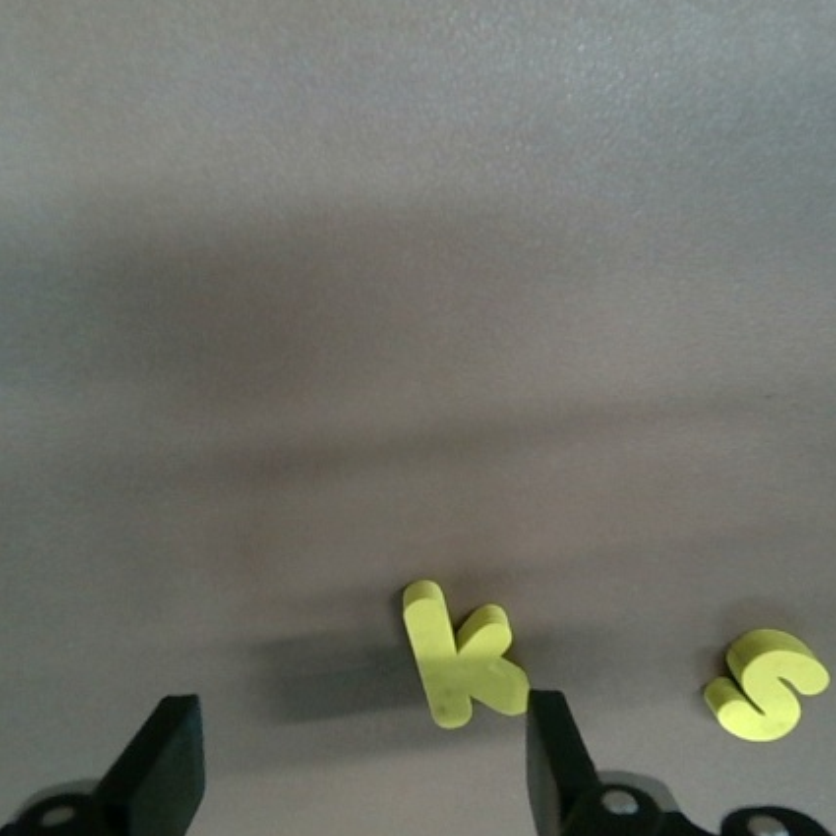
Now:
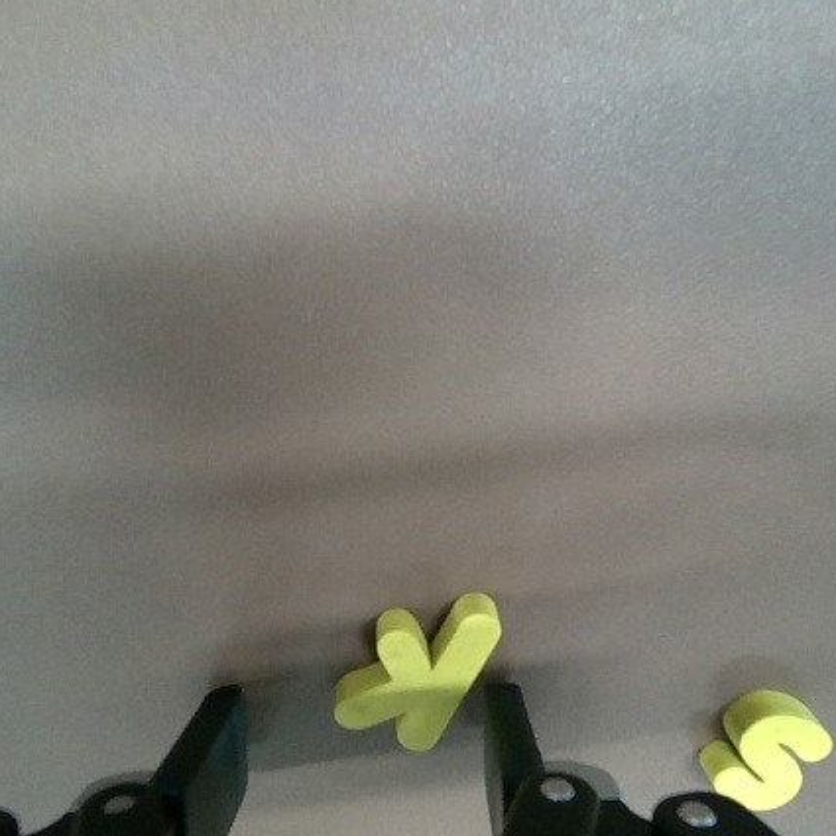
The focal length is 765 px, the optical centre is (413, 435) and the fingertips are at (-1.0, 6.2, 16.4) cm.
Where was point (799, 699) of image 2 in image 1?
[797, 636]
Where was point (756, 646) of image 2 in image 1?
[757, 587]
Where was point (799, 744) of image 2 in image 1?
[798, 678]
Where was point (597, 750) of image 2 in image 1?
[607, 685]
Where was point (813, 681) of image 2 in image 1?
[810, 620]
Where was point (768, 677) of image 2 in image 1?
[768, 616]
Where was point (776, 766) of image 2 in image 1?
[775, 699]
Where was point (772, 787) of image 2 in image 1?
[772, 720]
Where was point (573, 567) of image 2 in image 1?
[579, 526]
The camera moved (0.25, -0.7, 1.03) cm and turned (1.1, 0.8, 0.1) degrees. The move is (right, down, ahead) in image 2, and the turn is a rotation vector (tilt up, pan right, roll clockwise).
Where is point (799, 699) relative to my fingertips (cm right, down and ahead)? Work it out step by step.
In image 1: (797, 636)
Lens distortion: small
Without the rotation = (797, 636) rotated by (-1.1, -0.8, -0.1) degrees = (786, 650)
Disparity in y = 650 − 699 = -49 px
Pixels from centre = 650 − 435 = 215 px
Depth = (focal length × move down − pixels from centre × move ahead) ÷ disparity = (765 × (-0.7) − 215 × 1.03) ÷ (-49) = (-535.5 − 221.45) ÷ (-49) = -756.95 ÷ (-49) = 15.4 cm
Right of the camera ≈ 7.9 cm
Down from the camera ≈ 5.4 cm
Offset = (right, down, depth) − fingertips = (7.9, 5.4, 15.4) − (-1.0, 6.2, 16.4) = (8.9, -0.8, -1.0) cm
Between the fingers? no
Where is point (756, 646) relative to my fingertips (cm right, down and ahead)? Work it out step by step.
In image 1: (757, 587)
Lens distortion: small
Without the rotation = (757, 587) rotated by (-1.1, -0.8, -0.1) degrees = (746, 601)
Disparity in y = 601 − 646 = -45 px
Pixels from centre = 601 − 435 = 166 px
Depth = (focal length × move down − pixels from centre × move ahead) ÷ disparity = (765 × (-0.7) − 166 × 1.03) ÷ (-45) = (-535.5 − 170.98) ÷ (-45) = -706.48 ÷ (-45) = 15.7 cm
Right of the camera = (x − centre x) × depth ÷ focal length = (756 − 413) × 15.7 ÷ 765 = 7.0 cm
Down from the camera = (y − centre y) × depth ÷ focal length = (646 − 435) × 15.7 ÷ 765 = 4.3 cm
Offset = (right, down, depth) − fingertips = (7.0, 4.3, 15.7) − (-1.0, 6.2, 16.4) = (8.0, -1.9, -0.7) cm
Between the fingers? no
